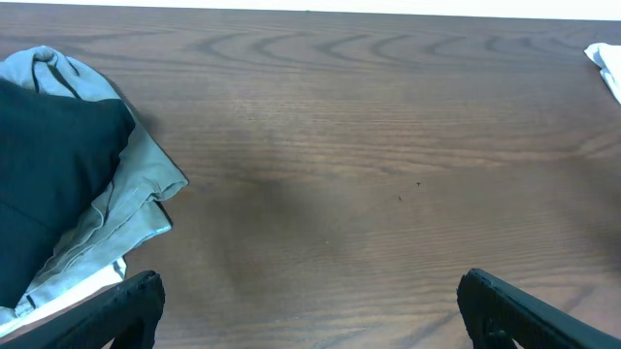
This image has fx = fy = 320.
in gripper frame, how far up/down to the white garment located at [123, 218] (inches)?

Shift 4.4 inches down.

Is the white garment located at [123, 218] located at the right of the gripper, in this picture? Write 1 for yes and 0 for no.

0

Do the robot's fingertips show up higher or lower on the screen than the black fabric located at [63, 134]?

The robot's fingertips are lower in the image.

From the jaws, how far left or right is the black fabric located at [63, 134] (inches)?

8.3 inches to the left, approximately.

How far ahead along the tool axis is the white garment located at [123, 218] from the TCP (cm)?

About 20.0 centimeters, forward only.

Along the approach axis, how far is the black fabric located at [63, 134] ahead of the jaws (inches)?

Around 7.1 inches to go.

